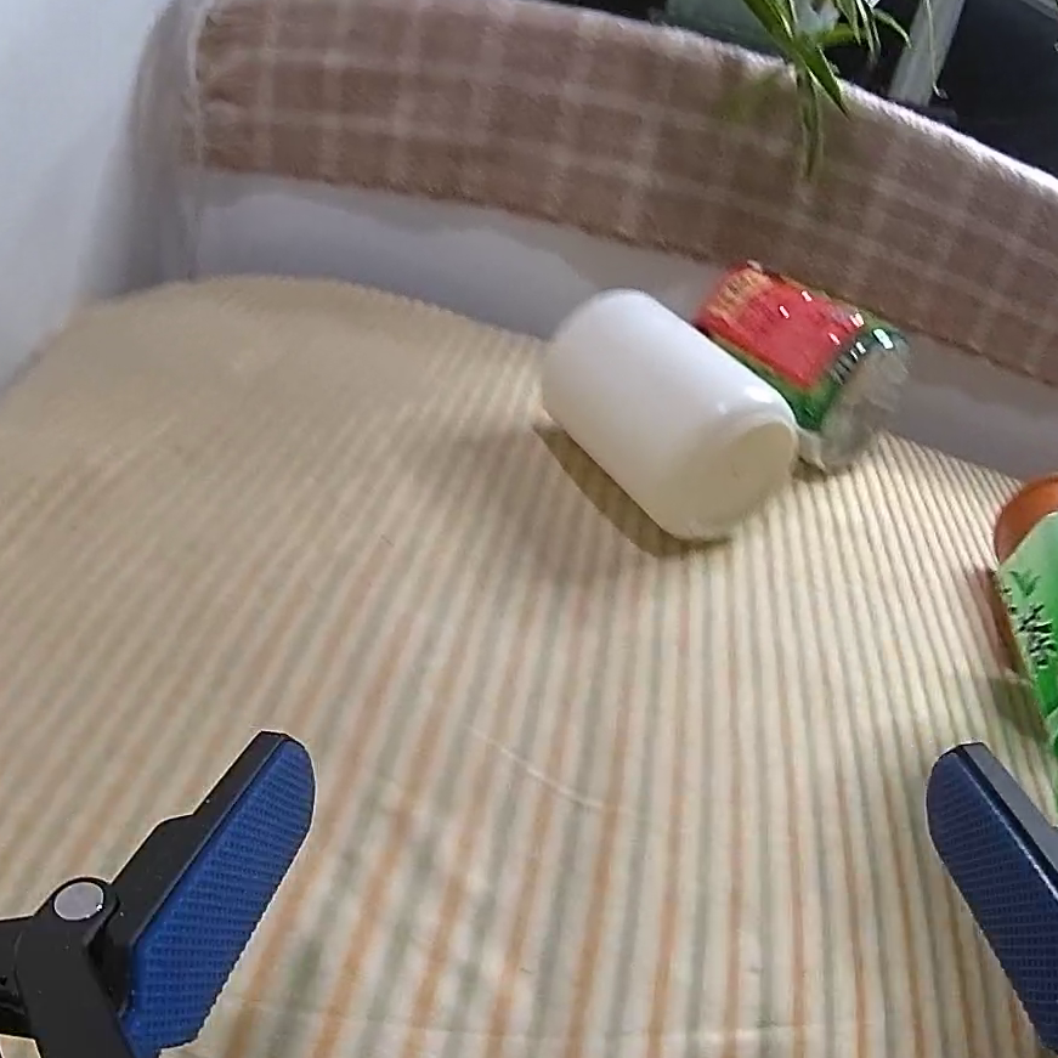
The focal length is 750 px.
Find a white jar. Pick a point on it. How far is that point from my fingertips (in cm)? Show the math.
Where the fingertips would meet: pixel (612, 729), depth: about 13.1 cm
White jar: pixel (688, 431), depth: about 26.9 cm
Forward = object depth - fingertip depth = 26.9 - 13.1 = 13.8 cm
Right of the fingertips: about 2.7 cm
Down from the fingertips: about -7.2 cm
Total distance = sqrt(forward^2 + right^2 + down^2) = sqrt(13.8^2 + 2.7^2 + (-7.2)^2) = 15.8 cm
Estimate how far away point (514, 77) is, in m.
0.370
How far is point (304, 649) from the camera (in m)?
0.213
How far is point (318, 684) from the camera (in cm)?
20.5
